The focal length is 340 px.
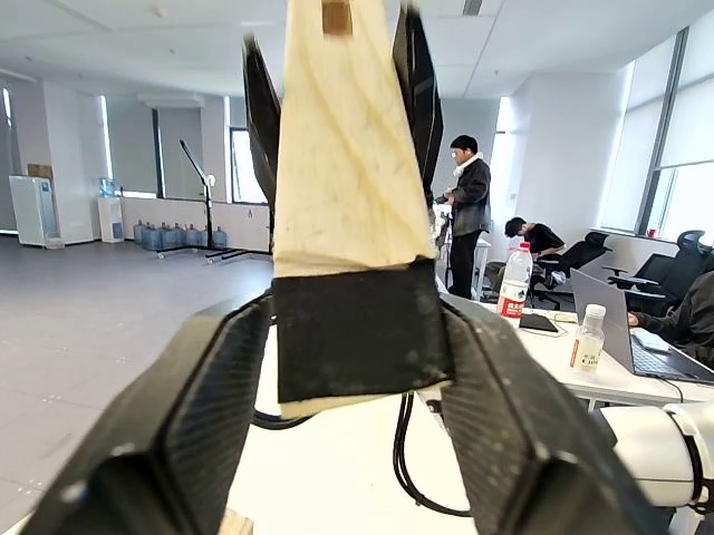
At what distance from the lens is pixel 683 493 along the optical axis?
25.4 centimetres

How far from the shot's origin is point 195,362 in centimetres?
6.9

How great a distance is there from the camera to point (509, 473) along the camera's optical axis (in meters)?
0.082

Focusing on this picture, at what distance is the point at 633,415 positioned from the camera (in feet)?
0.947

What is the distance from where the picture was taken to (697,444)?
260 mm

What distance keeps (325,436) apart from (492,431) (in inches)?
22.25

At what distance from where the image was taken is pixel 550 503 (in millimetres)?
81

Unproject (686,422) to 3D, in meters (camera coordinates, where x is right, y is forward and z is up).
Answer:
(0.266, 0.269, -0.112)

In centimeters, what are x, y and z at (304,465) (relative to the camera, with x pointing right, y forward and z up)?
(-8.2, 53.3, -28.5)

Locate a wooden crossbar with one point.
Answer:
(343,177)

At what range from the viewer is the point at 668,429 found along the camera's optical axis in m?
0.270

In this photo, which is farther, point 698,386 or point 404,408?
point 698,386

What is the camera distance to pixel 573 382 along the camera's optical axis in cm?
78.8

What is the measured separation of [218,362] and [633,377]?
1.054 m

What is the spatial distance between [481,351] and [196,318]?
0.065 m

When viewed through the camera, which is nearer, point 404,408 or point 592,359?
point 404,408

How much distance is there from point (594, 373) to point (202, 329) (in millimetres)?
989
